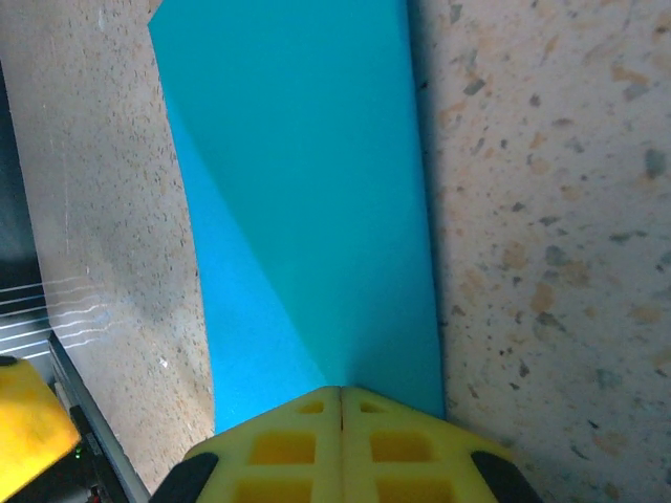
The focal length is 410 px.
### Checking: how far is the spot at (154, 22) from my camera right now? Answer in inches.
5.4

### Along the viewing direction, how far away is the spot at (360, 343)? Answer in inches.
3.5

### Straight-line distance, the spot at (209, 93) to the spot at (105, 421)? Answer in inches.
14.5

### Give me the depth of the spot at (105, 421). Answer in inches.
14.8

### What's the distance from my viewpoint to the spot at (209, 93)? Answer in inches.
4.8

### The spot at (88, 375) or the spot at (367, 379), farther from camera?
spot at (88, 375)

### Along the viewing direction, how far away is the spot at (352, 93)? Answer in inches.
3.1

